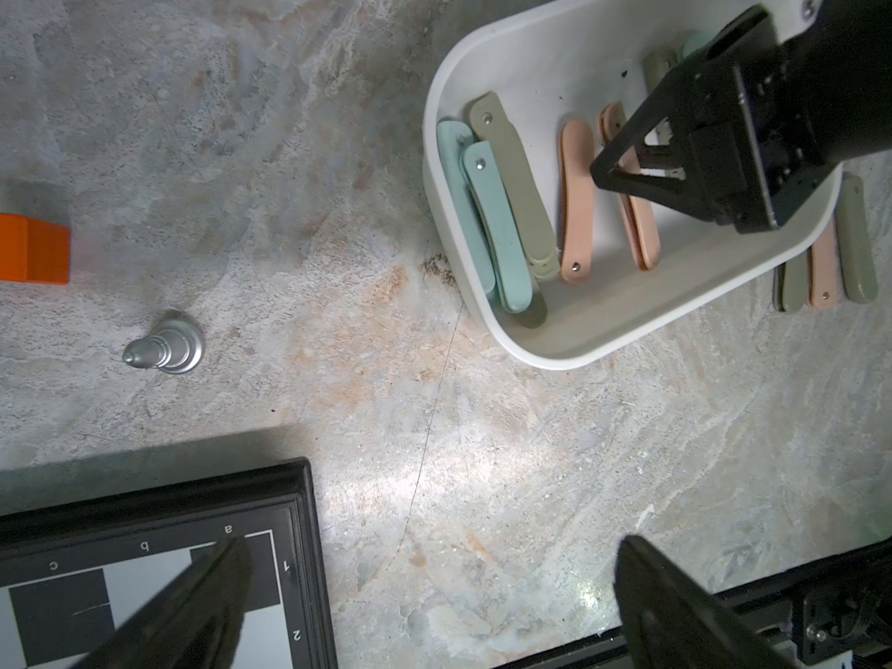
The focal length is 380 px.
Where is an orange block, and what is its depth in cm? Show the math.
Pixel: (9, 245)
Endpoints: (7, 281), (13, 214)
Apparent span = sqrt((13 - 7)**2 + (281 - 214)**2) = 67 px
Actual span ~ 2.9 cm
Distance from the camera = focal length * actual span / apparent span = 380 * 2.9 / 67 = 16.4 cm
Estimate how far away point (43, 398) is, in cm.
20.6
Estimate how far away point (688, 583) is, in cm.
7.5
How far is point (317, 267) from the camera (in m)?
0.229
